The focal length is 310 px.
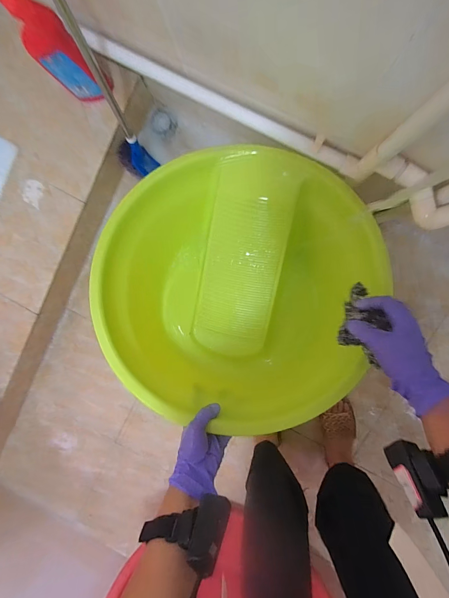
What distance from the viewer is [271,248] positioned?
23.01 inches

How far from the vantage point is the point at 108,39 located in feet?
1.753

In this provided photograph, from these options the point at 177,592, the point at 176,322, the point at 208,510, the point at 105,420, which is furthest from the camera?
the point at 105,420

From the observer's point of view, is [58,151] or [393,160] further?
[58,151]

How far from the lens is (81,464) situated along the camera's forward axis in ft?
2.940

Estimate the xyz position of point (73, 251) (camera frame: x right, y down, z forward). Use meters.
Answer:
(-0.365, -0.115, 0.739)

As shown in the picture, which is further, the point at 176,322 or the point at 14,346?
the point at 14,346

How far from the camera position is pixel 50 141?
0.687 meters

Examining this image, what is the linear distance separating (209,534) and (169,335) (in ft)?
1.239

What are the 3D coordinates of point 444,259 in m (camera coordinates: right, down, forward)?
(0.516, -0.094, 0.720)

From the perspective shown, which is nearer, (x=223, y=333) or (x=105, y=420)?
(x=223, y=333)

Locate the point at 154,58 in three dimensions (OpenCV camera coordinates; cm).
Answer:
(-12.4, -42.8, 54.6)

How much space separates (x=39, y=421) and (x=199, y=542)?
76.2cm

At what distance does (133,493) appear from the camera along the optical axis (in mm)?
882

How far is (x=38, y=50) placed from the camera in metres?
0.509

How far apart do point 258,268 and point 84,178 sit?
1.469ft

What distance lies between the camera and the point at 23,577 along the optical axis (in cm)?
74.5

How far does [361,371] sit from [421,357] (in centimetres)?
12.1

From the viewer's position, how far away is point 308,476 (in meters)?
0.814

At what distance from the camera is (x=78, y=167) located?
0.688 m

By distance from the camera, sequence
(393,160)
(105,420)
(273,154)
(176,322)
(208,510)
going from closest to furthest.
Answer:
(208,510), (393,160), (273,154), (176,322), (105,420)

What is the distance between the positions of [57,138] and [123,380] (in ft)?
1.864

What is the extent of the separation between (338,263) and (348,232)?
63 mm
